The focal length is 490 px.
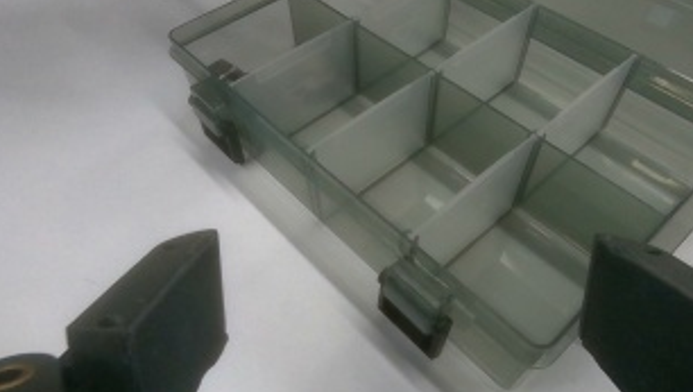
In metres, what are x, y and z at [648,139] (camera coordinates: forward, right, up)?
(0.219, 0.136, 0.025)

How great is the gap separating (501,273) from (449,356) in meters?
0.039

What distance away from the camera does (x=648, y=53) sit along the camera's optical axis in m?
0.257

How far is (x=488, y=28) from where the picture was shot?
0.246m

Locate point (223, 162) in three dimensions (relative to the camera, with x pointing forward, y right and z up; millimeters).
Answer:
(226, -56, 15)

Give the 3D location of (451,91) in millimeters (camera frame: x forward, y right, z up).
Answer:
(191, 41, 40)

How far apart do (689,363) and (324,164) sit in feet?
0.424

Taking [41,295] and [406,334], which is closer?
[406,334]

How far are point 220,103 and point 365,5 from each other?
4.86 inches

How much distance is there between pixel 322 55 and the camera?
0.707 ft

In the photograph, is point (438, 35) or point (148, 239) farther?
point (438, 35)

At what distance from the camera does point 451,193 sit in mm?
207

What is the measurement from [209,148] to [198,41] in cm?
4.7

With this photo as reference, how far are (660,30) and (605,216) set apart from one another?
0.164 meters

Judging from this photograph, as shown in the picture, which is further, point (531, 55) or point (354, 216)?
point (531, 55)

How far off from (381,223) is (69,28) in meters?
0.248

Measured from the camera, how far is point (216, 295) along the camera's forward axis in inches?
3.59

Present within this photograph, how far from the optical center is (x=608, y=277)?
0.087 metres

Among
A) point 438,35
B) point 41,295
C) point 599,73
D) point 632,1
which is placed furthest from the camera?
point 632,1

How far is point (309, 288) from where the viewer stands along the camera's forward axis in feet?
0.604

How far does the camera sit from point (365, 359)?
0.548 ft

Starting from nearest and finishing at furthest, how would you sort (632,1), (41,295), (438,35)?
(41,295) < (438,35) < (632,1)

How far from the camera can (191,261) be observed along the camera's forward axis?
82mm
